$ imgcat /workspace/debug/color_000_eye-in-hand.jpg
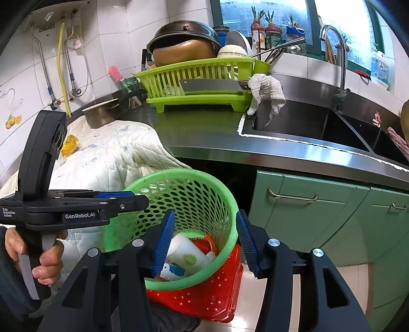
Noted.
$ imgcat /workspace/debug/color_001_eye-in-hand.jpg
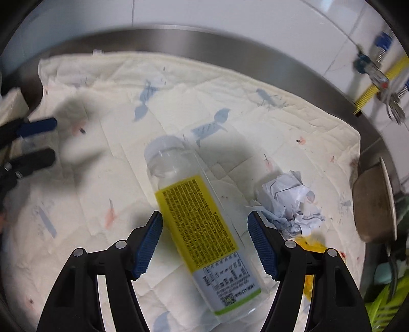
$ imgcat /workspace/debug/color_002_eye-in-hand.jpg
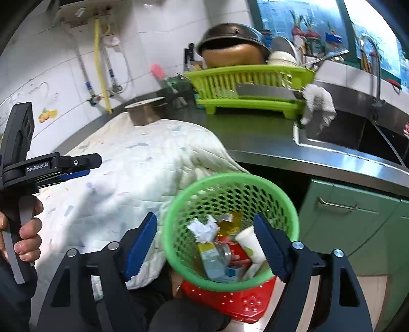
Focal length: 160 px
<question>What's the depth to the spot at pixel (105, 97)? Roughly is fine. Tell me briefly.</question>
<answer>60 cm.</answer>
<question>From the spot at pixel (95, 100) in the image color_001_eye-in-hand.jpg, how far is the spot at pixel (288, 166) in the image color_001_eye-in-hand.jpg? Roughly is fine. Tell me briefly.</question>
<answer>32 cm</answer>
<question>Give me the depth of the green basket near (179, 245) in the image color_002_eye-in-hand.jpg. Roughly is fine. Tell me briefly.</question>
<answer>About 31 cm.</answer>
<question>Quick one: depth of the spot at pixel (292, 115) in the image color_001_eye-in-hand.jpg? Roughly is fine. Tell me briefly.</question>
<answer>The spot at pixel (292, 115) in the image color_001_eye-in-hand.jpg sits about 23 cm away.</answer>
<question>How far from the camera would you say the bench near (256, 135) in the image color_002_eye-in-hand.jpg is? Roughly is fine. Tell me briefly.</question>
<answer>The depth is 39 cm.</answer>
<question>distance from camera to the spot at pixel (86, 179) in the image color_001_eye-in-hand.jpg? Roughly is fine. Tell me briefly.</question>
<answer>14 cm from the camera.</answer>
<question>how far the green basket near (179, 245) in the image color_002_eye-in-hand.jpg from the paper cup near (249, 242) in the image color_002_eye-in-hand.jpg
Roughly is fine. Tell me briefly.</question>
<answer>16 cm</answer>
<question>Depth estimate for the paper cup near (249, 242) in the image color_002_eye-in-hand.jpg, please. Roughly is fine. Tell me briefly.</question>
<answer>Estimated at 32 cm.</answer>
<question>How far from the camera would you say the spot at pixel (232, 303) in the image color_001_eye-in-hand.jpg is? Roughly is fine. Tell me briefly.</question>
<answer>Roughly 8 cm.</answer>
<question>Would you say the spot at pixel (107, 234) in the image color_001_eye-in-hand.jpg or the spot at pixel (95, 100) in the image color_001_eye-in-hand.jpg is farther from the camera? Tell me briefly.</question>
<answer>I think the spot at pixel (95, 100) in the image color_001_eye-in-hand.jpg.</answer>
